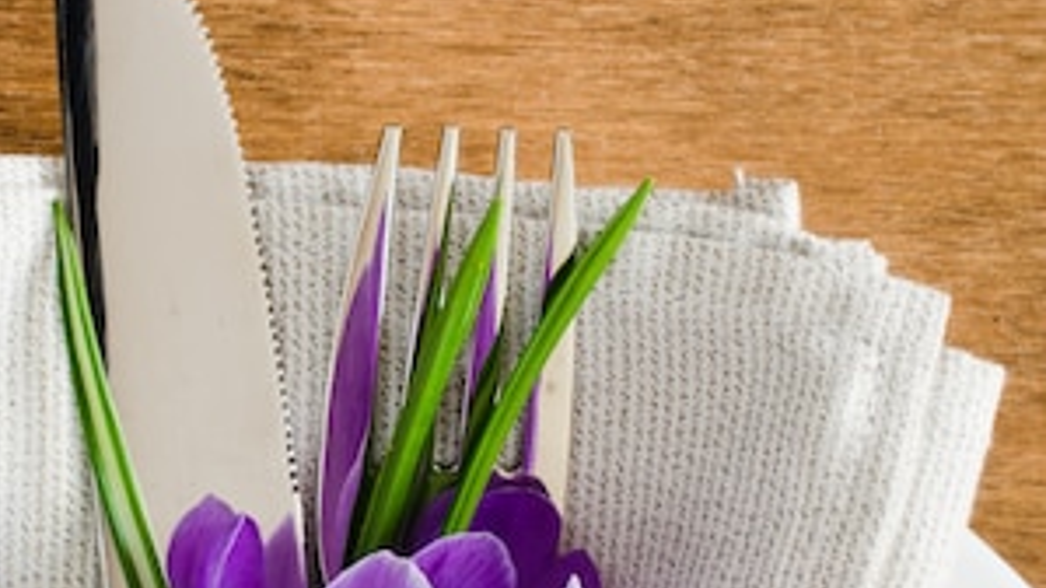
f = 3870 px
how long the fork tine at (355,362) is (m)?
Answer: around 0.052 metres
